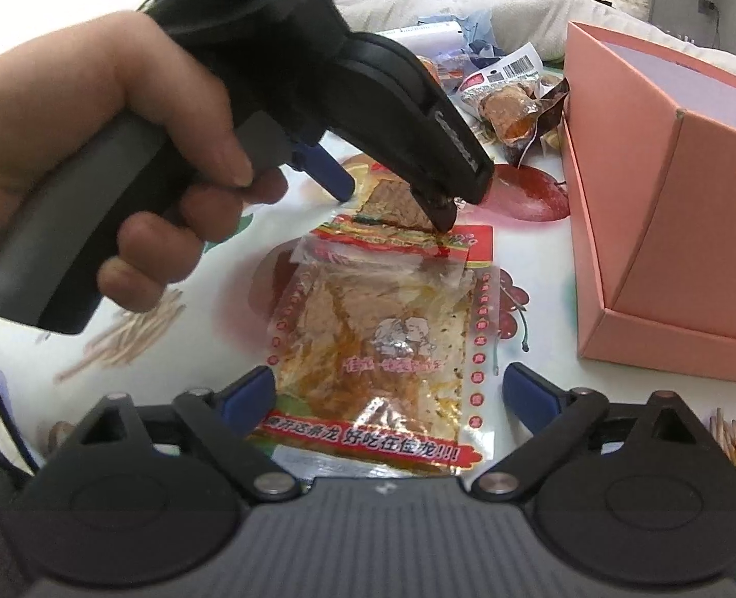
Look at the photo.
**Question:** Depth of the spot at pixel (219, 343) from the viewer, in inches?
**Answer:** 7.1 in

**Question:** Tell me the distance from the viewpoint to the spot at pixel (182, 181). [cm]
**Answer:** 10.9 cm

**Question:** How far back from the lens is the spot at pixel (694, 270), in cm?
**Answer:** 10.3 cm

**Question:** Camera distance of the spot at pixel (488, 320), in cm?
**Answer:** 17.9 cm

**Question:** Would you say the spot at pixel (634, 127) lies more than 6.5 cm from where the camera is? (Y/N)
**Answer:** Y

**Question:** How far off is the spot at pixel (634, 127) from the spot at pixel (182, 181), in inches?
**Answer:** 6.7 in

